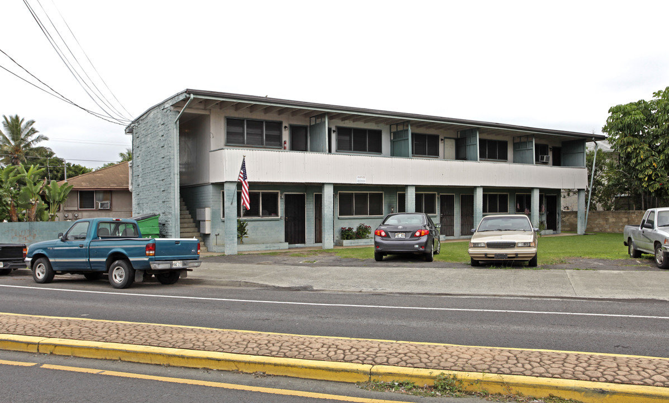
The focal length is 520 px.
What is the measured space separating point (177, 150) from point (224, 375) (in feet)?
54.9

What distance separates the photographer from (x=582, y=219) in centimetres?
3195

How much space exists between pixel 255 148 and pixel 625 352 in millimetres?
18222

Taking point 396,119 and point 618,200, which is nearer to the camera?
point 396,119

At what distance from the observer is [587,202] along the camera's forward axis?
3828 centimetres

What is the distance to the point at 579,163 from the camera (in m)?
32.7

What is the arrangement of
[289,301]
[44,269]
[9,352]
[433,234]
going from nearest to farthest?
[9,352] < [289,301] < [44,269] < [433,234]

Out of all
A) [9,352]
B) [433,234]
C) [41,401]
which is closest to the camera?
[41,401]

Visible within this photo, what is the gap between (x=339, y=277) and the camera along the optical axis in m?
13.8

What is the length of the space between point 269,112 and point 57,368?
1777 cm

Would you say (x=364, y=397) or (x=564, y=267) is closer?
(x=364, y=397)

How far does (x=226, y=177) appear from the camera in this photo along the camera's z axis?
20172 mm

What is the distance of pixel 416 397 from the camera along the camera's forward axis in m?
4.91

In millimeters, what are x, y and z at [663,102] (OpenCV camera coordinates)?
(18330, -5502, 29203)

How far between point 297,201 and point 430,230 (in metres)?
8.90

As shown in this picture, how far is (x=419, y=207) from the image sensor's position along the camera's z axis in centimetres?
2809

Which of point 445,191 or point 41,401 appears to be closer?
point 41,401

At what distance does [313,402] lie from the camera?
4.80 m

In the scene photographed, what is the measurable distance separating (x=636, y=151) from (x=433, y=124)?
12.7m

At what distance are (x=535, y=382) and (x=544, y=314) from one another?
4.22m

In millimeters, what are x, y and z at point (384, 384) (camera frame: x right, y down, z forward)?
(496, 1805, 5164)

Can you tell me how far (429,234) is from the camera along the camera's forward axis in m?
16.3

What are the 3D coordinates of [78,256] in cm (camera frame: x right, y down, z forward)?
(-637, 136, 1304)
